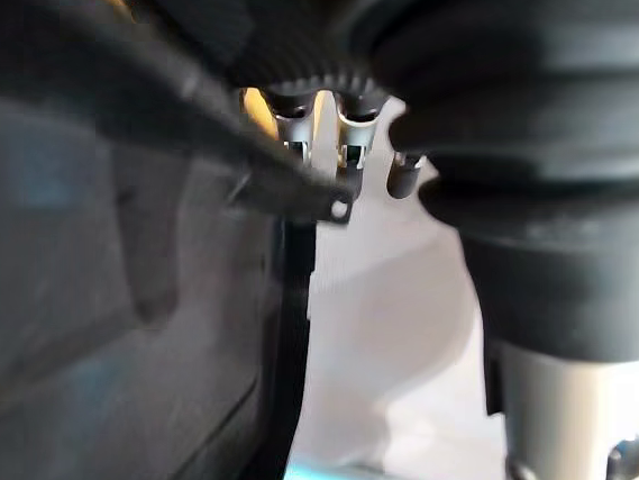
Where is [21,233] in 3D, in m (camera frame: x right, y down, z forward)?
(-0.061, -0.001, 0.070)

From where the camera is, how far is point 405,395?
588mm

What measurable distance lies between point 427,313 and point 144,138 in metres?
0.563

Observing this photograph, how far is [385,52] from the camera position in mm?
55

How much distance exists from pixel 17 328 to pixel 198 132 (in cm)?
6.2

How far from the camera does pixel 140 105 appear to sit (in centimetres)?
7.8

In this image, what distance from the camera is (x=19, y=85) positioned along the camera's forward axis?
2.60 inches

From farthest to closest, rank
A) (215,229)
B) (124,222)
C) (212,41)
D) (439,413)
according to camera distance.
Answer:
(439,413) > (215,229) > (124,222) > (212,41)

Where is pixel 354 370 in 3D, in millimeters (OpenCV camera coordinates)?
(62, 231, 593)

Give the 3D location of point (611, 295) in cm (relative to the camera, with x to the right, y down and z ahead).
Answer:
(3.7, 0.7, 4.2)

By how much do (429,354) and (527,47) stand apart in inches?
23.92

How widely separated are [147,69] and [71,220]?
3.8 centimetres

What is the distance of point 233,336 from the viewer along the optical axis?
0.468 ft

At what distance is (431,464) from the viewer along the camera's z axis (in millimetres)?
584

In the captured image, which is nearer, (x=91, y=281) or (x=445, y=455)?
(x=91, y=281)

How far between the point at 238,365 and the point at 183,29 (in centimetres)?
12.5

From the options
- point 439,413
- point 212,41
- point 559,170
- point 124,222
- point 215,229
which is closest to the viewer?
point 559,170

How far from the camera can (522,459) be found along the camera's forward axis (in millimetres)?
59

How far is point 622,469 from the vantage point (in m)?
0.107

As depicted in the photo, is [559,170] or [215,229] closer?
[559,170]

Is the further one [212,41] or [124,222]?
[124,222]

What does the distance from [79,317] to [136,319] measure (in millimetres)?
17

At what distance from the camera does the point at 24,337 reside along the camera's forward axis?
72 millimetres
